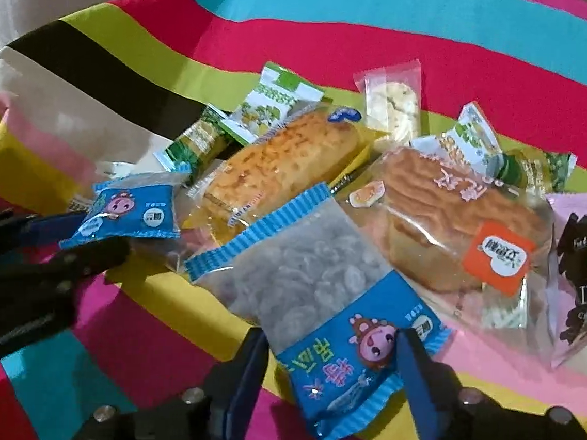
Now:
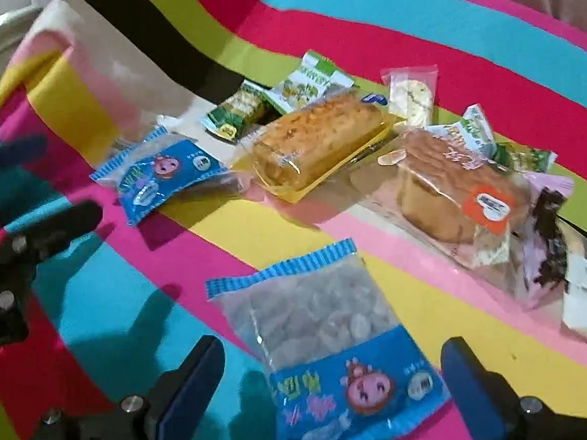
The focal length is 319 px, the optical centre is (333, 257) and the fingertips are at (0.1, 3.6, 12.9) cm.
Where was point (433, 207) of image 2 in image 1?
[426, 258]
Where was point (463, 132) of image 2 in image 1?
[460, 142]
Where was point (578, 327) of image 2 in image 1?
out of view
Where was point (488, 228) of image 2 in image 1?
[499, 288]
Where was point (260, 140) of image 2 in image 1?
[208, 191]
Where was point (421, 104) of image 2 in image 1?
[405, 112]
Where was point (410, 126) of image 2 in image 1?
[394, 142]
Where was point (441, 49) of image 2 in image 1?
[423, 40]
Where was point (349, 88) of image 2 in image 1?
[316, 104]
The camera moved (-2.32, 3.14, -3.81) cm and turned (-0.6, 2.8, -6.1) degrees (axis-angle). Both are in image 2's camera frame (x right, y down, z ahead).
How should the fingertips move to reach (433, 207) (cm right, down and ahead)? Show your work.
In image 1: (426, 258)
Lens distortion: small
With the camera's turn undone = (426, 258) rotated by (0.6, -2.8, 6.1) degrees = (409, 264)
Shift in y = 264 - 207 = 57 px
Pixels from centre = 264 - 257 = 7 px
Depth = (focal length · move down - pixels from centre · move ahead) / shift = (319 · 3.14 - 7 · (-3.81)) / 57 = (1001.66 - (-26.67)) / 57 = 1028.33 / 57 = 18.0 cm
Right of the camera ≈ 5.9 cm
Down from the camera ≈ -3.0 cm
Offset = (right, down, depth) - fingertips = (5.9, -3.0, 18.0) - (0.1, 3.6, 12.9) = (5.8, -6.6, 5.1) cm
Between the fingers? no
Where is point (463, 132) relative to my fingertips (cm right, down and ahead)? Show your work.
In image 1: (460, 142)
Lens distortion: too large to triangulate
Depth by eye ≈ 21.3 cm
Right of the camera ≈ 9.8 cm
Down from the camera ≈ -9.4 cm
Offset = (right, down, depth) - fingertips = (9.8, -9.4, 21.3) - (0.1, 3.6, 12.9) = (9.7, -13.0, 8.4) cm
Between the fingers? no
